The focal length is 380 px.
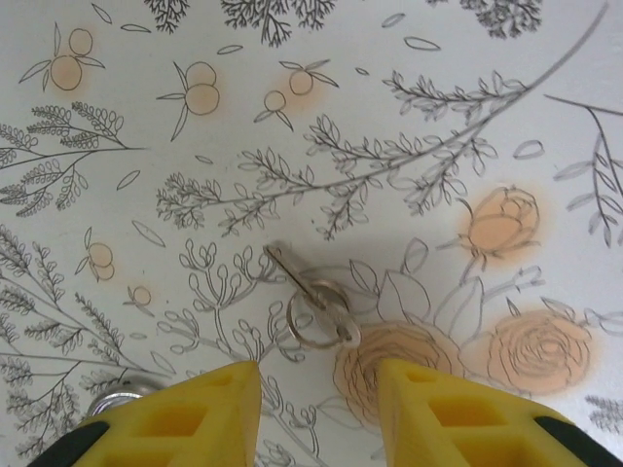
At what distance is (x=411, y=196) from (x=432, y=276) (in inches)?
0.95

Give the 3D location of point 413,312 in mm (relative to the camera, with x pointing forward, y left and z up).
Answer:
(113, -29, -24)

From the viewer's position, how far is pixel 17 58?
12.3 cm

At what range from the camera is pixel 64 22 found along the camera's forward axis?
0.117 meters

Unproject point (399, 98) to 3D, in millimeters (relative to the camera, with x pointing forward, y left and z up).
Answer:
(101, -23, 36)

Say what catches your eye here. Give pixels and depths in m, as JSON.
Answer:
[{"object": "key", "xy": [290, 274], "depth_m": 0.118}]

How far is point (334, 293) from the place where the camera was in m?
0.117

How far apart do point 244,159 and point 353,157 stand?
0.033 meters

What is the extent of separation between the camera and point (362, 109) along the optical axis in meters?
0.104

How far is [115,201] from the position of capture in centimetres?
12.6

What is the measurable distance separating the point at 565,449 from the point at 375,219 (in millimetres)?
68

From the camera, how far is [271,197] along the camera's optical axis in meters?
0.114

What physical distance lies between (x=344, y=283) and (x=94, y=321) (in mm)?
94

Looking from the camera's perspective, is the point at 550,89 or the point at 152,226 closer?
the point at 550,89

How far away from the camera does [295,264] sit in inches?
4.62

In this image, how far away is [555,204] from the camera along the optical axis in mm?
99

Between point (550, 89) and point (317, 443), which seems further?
point (317, 443)
